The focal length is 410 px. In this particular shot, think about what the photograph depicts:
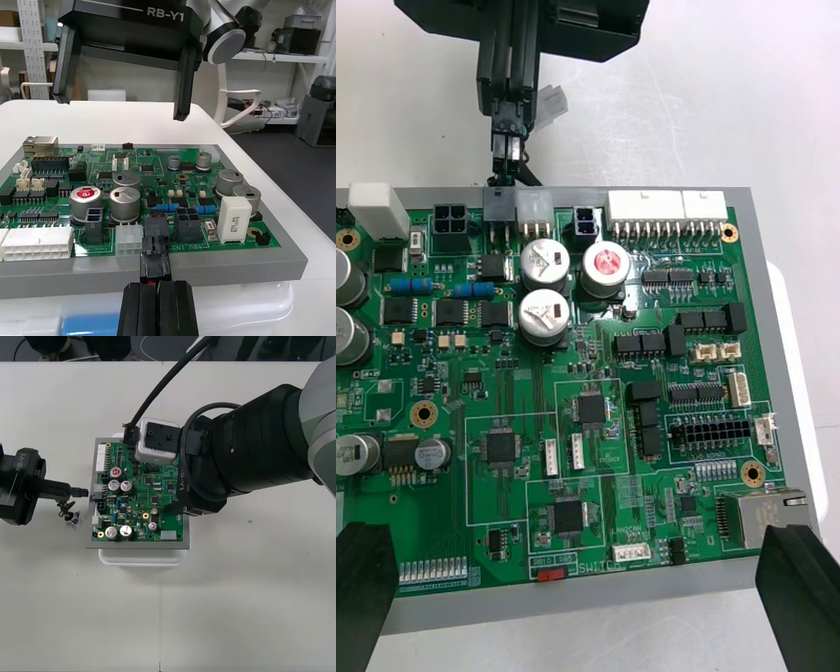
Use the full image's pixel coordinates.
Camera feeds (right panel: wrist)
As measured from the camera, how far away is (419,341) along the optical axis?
0.487ft

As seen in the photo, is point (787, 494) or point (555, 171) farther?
point (555, 171)

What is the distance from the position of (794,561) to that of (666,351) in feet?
0.280

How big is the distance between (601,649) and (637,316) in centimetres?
24.1

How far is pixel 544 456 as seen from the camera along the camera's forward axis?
14.5 cm

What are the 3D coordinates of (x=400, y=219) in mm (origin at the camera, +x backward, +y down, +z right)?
(-149, -43, -66)

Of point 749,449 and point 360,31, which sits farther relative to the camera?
point 360,31

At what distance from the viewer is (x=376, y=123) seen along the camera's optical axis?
13.30 inches

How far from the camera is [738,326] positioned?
0.518ft

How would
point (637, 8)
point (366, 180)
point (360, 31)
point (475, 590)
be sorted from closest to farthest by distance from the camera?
1. point (475, 590)
2. point (637, 8)
3. point (366, 180)
4. point (360, 31)

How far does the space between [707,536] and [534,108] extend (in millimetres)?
179

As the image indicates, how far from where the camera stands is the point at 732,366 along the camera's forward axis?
16.1 cm

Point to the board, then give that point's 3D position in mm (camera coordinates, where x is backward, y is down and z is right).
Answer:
(589, 420), at (-148, 30, 3)

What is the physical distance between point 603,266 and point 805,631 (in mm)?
114

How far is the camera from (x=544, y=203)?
0.162m

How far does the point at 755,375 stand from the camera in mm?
161

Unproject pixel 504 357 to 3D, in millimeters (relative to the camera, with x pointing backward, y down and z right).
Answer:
(-152, 7, -29)

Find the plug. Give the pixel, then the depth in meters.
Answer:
(505,158), 0.159 meters

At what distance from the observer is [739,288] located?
0.560ft
